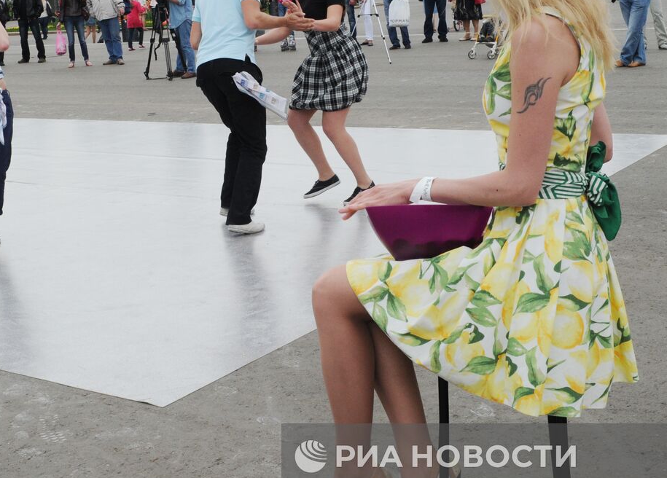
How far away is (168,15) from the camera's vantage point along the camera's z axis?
1710 cm

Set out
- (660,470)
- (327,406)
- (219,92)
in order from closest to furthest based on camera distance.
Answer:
(660,470) → (327,406) → (219,92)

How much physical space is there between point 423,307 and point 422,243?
0.18 meters

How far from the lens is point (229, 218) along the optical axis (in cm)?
650

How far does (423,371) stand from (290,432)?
0.75 meters

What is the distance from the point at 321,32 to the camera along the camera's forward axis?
22.6 feet

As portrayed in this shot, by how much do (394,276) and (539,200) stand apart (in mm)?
394

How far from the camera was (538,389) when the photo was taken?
227 centimetres

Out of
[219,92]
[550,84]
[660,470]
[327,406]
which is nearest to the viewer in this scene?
[550,84]

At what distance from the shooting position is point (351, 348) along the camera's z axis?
2.39 metres

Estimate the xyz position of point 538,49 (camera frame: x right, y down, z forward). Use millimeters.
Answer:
(463, -428, 2242)

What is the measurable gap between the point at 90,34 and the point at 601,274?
34625 millimetres

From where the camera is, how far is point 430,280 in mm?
2329

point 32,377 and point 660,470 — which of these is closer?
point 660,470

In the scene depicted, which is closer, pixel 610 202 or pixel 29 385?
pixel 610 202

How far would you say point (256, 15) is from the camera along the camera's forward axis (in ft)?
20.8

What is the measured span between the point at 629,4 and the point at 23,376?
11.4 meters

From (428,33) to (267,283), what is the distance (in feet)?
50.4

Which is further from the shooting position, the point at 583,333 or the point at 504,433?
the point at 504,433

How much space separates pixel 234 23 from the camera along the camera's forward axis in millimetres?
6395

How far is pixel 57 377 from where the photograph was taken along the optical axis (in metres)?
4.19

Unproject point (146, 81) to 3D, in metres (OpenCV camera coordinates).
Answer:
(-3.25, -2.74, 16.93)

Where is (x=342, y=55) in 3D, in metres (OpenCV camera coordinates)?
(0.07, -1.30, 6.97)
